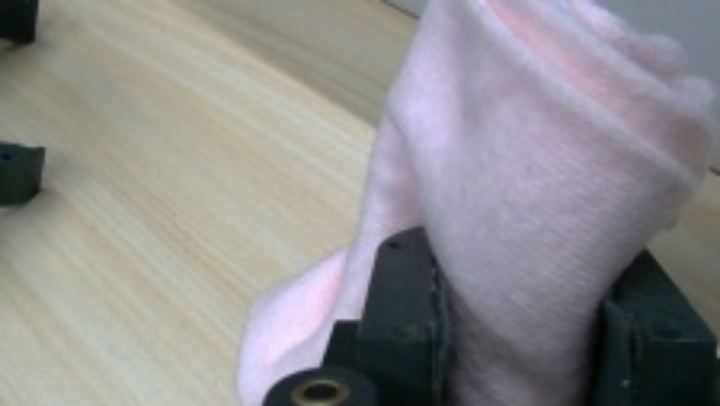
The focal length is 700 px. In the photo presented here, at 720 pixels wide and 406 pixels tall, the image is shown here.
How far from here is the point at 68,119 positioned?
0.272 metres

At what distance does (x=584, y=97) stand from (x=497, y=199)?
0.015 metres

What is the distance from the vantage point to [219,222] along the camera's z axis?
0.228m

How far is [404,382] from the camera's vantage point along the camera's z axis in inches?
2.79

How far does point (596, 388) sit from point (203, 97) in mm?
203

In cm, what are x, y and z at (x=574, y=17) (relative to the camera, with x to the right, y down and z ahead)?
(2.4, -2.0, 7.5)

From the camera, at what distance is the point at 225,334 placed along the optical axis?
0.678 feet

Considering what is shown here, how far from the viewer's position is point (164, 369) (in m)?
0.207

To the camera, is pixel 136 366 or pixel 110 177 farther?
pixel 110 177

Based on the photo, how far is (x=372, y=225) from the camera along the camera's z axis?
0.326 ft

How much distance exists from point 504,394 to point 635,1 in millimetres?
101

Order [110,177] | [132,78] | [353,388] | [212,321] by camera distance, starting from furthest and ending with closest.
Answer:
1. [132,78]
2. [110,177]
3. [212,321]
4. [353,388]

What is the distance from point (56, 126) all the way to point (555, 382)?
0.779ft

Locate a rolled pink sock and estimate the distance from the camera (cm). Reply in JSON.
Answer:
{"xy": [539, 196], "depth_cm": 7.7}

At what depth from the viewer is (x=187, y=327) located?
21.2cm

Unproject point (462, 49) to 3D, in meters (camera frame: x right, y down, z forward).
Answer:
(0.013, -0.018, 0.084)

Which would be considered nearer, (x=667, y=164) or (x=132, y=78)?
(x=667, y=164)

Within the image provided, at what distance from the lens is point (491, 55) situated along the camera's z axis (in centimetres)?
7.9
